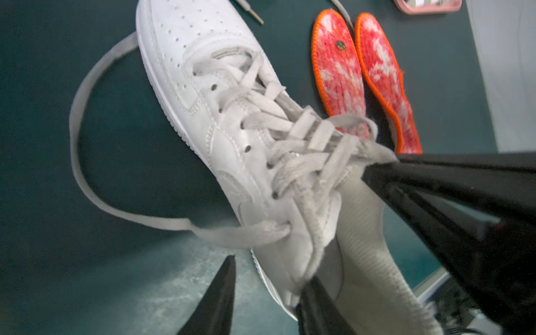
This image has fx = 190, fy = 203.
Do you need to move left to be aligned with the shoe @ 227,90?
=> Yes.
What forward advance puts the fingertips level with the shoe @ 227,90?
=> 62 millimeters.
